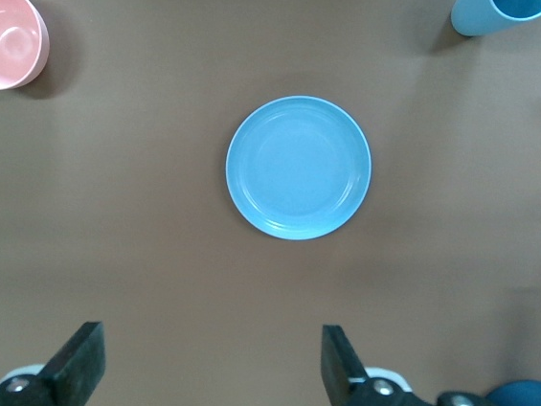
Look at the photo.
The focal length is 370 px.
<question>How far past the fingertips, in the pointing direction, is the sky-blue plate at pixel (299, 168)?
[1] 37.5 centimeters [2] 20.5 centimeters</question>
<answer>[1]</answer>
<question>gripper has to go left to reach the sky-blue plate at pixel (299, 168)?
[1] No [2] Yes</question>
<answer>[1]</answer>
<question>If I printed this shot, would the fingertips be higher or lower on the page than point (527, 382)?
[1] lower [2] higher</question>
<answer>[2]</answer>
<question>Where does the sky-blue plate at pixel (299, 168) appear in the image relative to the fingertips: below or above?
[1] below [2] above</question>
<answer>[2]</answer>
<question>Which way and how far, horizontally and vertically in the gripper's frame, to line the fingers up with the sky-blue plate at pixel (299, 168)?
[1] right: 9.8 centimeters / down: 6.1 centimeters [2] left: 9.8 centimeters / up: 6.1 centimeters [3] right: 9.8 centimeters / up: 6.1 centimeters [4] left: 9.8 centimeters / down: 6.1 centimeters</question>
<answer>[3]</answer>
